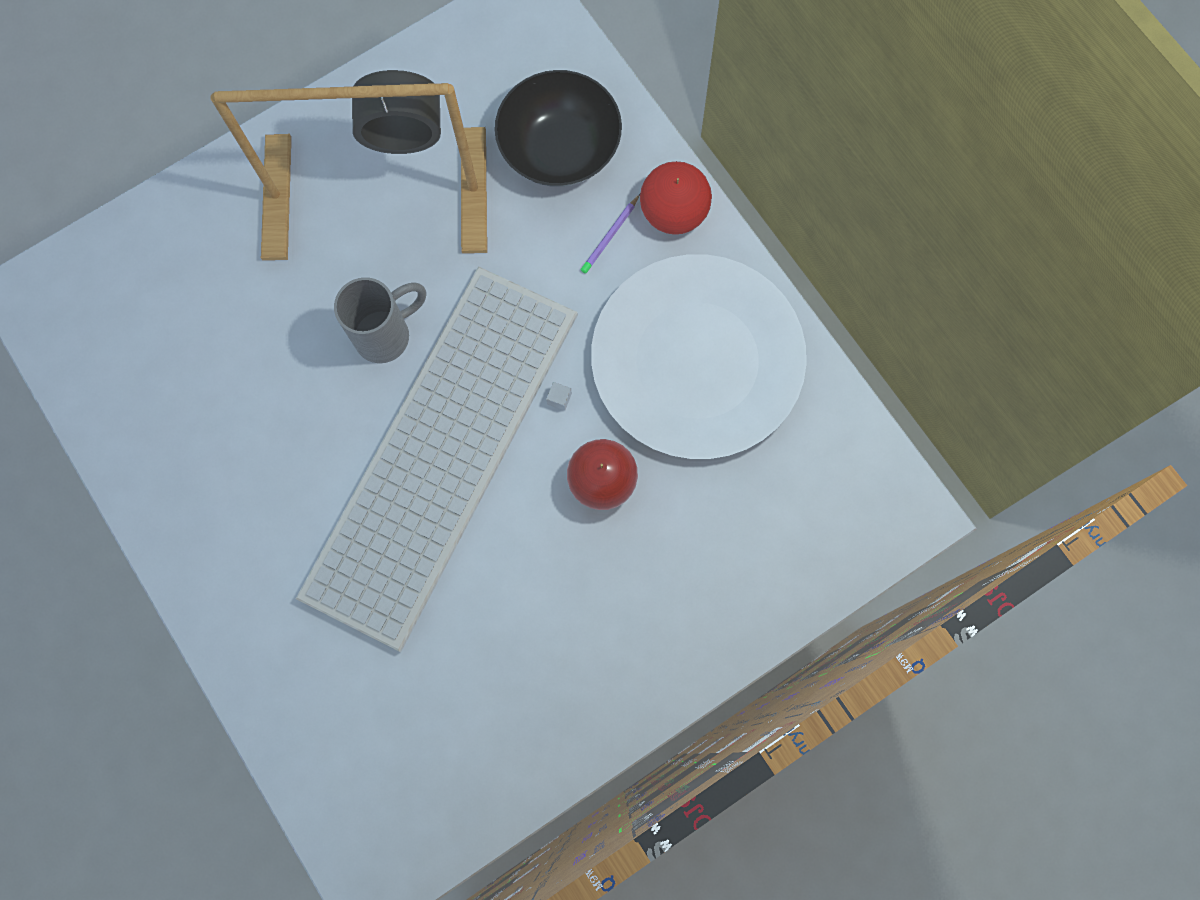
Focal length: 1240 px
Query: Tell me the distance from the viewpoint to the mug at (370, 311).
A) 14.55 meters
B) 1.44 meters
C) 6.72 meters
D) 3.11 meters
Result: B
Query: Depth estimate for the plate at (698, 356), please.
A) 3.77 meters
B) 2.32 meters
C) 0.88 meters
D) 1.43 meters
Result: D
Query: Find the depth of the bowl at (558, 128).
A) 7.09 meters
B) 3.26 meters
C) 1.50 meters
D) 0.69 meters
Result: C
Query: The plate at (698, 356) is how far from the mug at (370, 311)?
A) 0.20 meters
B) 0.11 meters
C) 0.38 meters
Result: C
